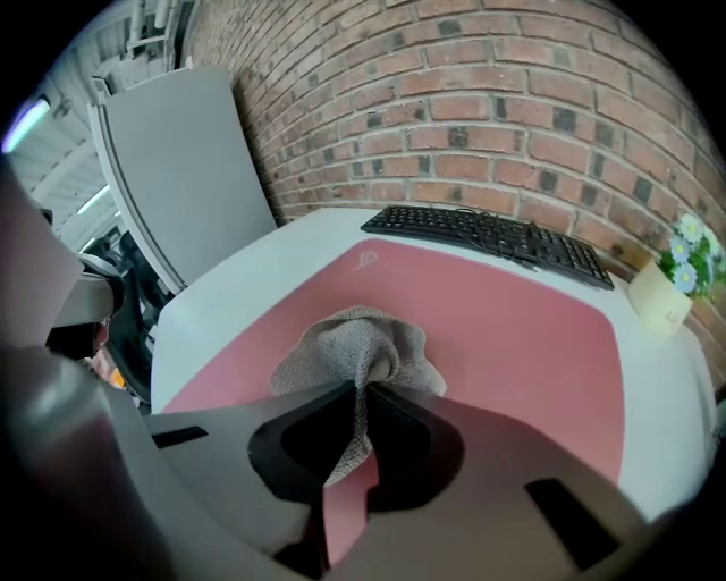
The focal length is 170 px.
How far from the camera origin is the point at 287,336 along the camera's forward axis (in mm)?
170

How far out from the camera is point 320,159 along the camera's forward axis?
44.6 cm

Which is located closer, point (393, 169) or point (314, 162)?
point (393, 169)

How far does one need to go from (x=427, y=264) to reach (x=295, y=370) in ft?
0.645

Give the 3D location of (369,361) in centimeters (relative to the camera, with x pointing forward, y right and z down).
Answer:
(10.5, 0.3, 4.2)

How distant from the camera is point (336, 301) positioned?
0.197 m

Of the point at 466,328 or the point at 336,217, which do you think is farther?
the point at 336,217

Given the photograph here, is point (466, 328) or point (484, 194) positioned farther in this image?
point (484, 194)

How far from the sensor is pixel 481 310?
0.153 m

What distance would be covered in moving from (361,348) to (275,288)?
0.191 metres

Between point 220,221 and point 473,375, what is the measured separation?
2.820ft

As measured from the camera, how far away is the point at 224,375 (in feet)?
0.468

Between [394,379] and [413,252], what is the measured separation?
191mm

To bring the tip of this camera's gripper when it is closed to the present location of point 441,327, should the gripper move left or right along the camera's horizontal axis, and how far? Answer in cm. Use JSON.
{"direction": "right", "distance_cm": 7.9}

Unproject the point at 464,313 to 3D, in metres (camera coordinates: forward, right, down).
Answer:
(0.155, 0.100, 0.019)

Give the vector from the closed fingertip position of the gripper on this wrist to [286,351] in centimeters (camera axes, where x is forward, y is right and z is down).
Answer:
(5.1, -7.0, 0.3)

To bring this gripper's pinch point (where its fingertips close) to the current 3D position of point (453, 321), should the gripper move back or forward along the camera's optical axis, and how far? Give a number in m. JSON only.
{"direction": "forward", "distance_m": 0.045}

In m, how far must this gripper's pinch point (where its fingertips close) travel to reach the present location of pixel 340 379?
0.017

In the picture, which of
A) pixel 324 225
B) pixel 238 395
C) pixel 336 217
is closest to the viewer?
pixel 238 395

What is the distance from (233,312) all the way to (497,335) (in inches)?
12.90

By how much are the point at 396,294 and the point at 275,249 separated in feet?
1.024

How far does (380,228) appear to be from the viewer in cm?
30.4

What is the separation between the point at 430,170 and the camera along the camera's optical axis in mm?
307

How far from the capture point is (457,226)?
0.826ft

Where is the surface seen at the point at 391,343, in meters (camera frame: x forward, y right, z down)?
(0.114, 0.019, 0.033)

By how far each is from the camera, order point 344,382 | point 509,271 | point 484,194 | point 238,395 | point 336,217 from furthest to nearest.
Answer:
point 336,217
point 484,194
point 509,271
point 238,395
point 344,382

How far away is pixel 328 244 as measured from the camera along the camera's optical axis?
0.318 metres
